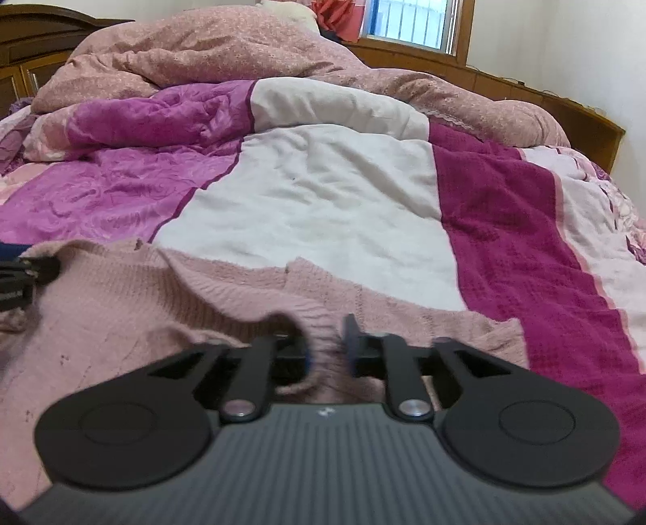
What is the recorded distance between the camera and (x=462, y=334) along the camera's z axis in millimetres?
174

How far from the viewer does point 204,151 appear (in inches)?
17.22

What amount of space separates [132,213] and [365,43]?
7.211ft

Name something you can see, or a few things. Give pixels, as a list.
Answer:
- wooden cabinet (585, 120)
- wooden headboard (36, 24)

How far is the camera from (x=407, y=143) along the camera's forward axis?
0.382m

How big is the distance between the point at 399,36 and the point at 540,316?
2744 mm

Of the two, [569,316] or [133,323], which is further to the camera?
[569,316]

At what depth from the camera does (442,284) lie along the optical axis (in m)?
0.241

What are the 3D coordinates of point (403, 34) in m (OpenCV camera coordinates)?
(0.668, -1.897, 2.085)

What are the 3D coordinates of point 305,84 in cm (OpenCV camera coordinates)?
(-3.6, -26.3, 42.4)

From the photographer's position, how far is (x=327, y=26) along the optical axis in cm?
170.2

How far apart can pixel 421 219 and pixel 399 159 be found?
0.291 ft

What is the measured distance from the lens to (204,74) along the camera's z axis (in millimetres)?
504

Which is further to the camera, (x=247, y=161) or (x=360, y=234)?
(x=247, y=161)

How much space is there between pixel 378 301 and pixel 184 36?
2.537ft

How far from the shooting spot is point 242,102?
41.9 cm

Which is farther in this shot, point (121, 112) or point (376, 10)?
point (376, 10)

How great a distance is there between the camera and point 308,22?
161.0 cm
